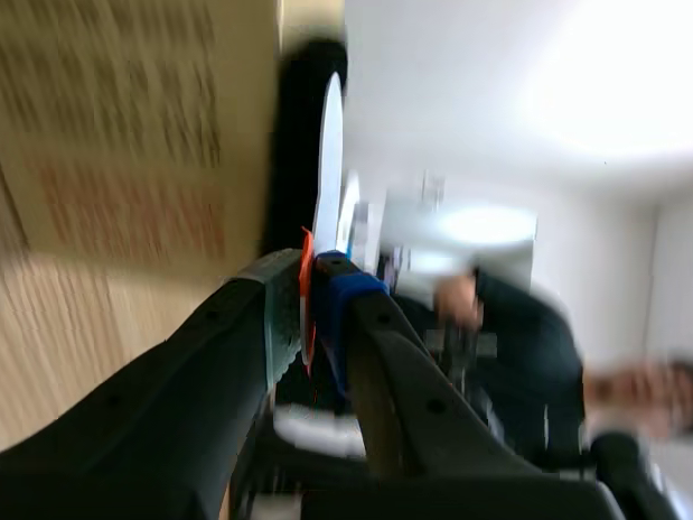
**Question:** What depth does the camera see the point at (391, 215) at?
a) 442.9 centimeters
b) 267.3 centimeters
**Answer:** b

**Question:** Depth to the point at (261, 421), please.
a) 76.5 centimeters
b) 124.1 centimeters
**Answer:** a

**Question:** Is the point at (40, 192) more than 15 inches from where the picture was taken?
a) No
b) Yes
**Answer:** a

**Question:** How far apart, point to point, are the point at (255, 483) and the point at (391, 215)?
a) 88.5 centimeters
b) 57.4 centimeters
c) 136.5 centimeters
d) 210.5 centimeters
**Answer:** d

